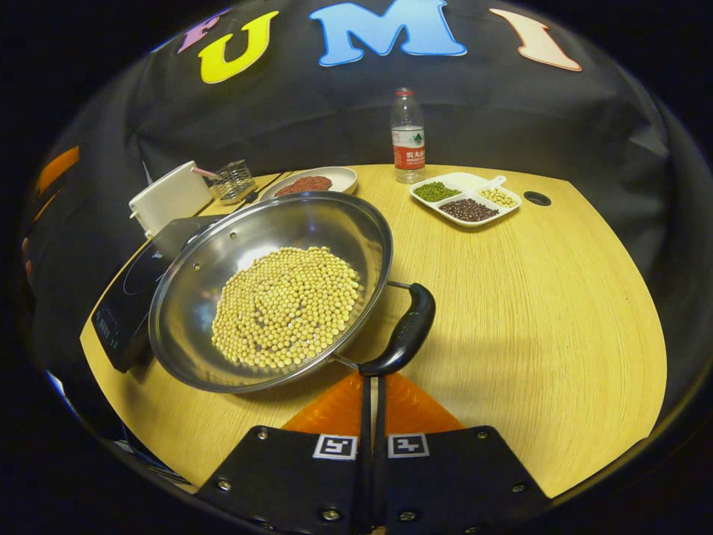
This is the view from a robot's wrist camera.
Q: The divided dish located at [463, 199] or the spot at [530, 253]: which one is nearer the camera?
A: The spot at [530, 253].
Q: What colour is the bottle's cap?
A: red
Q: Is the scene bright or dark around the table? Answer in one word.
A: Bright
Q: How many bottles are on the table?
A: one bottle
